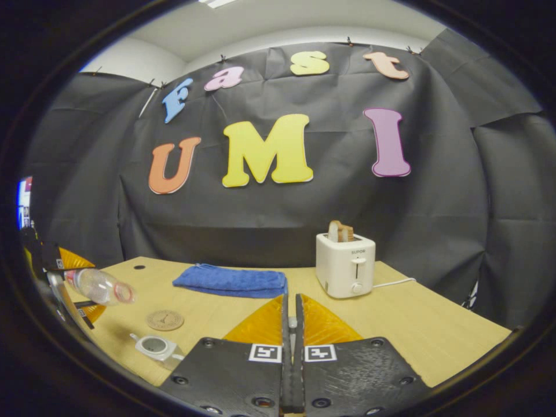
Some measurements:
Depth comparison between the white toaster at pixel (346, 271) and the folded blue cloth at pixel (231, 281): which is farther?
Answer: folded blue cloth
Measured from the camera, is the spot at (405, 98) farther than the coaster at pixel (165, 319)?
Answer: yes
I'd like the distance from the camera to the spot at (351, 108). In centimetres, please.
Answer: 60.1
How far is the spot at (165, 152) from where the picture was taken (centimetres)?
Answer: 81.0
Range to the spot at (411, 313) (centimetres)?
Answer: 25.4
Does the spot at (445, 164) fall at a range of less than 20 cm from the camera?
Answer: no
